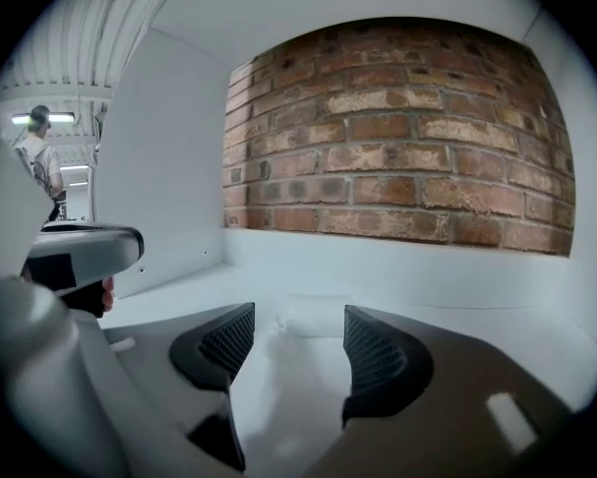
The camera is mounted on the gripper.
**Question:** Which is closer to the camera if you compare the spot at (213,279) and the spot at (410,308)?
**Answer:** The spot at (410,308)

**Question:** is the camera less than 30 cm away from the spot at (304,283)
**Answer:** Yes

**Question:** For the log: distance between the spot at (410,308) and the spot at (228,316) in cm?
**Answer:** About 21.2 cm

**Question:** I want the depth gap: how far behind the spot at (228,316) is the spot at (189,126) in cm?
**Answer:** About 13.6 cm

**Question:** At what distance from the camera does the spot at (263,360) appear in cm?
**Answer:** About 10.5 cm

